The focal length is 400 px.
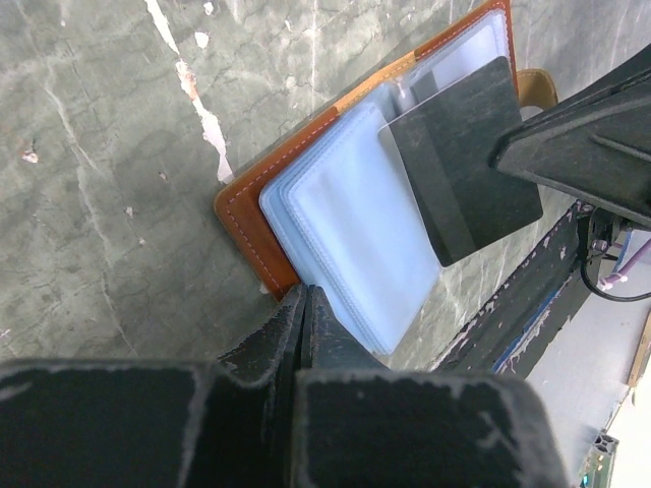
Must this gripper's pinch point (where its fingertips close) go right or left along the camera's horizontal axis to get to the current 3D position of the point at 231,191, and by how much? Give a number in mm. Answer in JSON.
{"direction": "left", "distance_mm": 30}

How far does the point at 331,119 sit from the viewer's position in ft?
0.467

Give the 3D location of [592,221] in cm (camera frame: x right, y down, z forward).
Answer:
(22.6, -2.2, 33.2)

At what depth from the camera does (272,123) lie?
0.432 feet

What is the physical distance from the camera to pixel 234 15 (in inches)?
4.54

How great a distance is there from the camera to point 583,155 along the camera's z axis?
0.158 meters

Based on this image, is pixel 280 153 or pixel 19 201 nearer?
pixel 19 201

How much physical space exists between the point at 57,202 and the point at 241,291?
6.2cm

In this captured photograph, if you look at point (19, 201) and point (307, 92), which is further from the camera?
point (307, 92)

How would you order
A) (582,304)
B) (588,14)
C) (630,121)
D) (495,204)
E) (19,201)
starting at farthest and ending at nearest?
(582,304) → (588,14) → (495,204) → (630,121) → (19,201)

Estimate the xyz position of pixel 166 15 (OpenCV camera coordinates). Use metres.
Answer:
(-0.042, -0.061, 0.104)

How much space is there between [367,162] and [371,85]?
31 millimetres

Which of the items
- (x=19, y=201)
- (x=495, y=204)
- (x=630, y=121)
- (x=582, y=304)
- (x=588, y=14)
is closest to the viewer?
(x=19, y=201)

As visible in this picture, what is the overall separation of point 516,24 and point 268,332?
0.702 feet

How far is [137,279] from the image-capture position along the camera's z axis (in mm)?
116

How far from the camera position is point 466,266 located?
23.5 centimetres

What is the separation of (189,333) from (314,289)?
44 mm

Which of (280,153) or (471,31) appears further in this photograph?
(471,31)

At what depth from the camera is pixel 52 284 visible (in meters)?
0.102

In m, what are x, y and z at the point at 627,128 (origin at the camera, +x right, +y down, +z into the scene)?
(0.116, -0.045, 0.151)

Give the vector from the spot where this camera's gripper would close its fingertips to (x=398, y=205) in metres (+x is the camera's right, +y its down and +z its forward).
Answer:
(0.029, -0.035, 0.013)

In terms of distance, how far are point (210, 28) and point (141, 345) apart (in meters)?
0.095

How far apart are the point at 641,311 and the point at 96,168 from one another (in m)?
0.768

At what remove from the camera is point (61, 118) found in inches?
3.74

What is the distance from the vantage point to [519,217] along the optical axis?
18.4cm

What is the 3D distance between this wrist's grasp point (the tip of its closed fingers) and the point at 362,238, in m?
0.025

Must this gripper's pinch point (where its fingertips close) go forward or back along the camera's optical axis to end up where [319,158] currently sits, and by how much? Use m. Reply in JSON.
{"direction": "back", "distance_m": 0.018}
